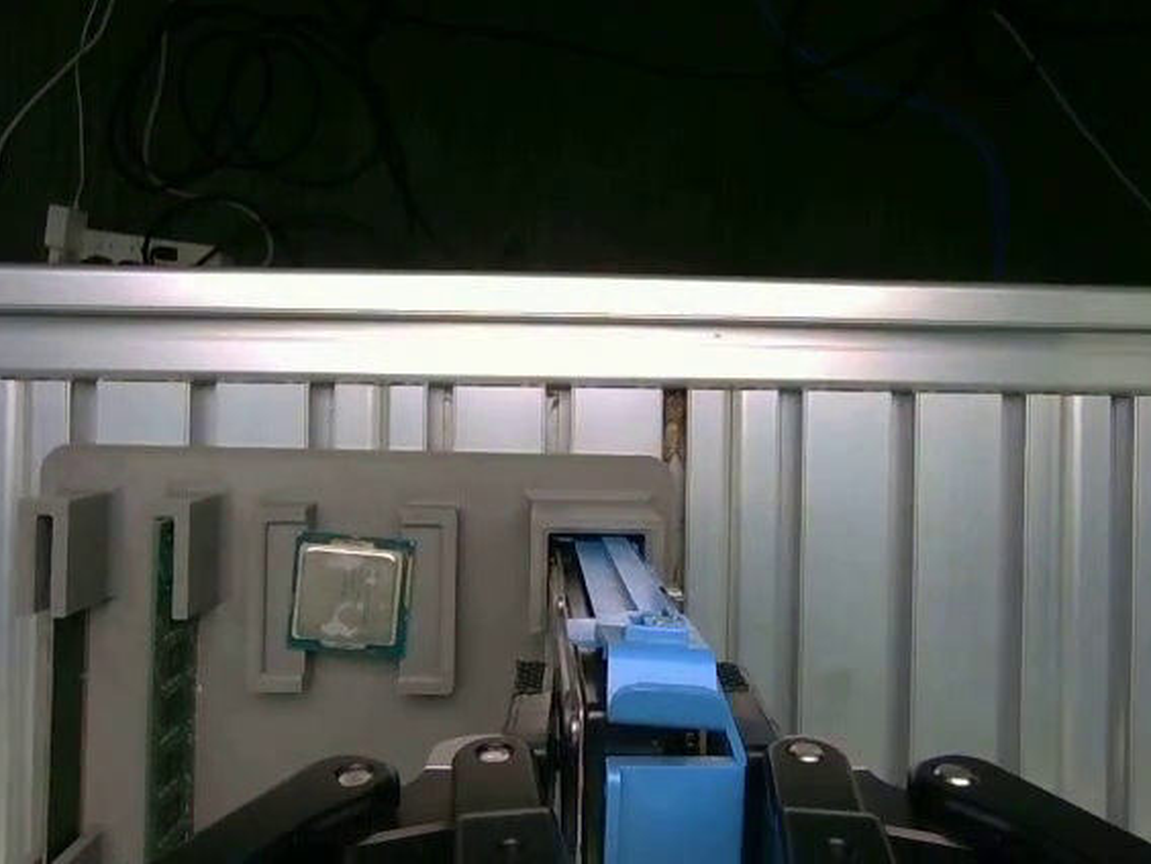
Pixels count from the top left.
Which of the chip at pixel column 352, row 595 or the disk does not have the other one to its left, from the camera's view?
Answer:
The chip
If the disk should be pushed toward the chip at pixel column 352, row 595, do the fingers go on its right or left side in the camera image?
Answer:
Right
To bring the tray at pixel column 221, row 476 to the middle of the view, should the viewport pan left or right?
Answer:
Left
